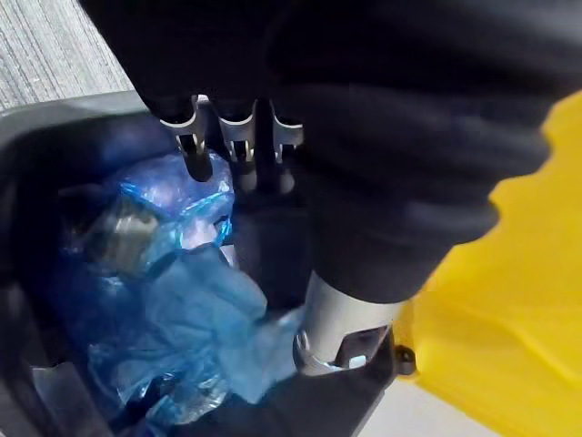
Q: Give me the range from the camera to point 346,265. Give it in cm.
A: About 9.4 cm from the camera.
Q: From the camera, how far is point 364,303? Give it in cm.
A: It's 10.5 cm away.
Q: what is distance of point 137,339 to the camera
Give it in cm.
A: Close to 28.8 cm.
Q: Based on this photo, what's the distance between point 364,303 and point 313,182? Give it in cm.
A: Close to 5.6 cm.
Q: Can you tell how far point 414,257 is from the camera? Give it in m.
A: Somewhere near 0.082 m.
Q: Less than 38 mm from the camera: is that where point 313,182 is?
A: No
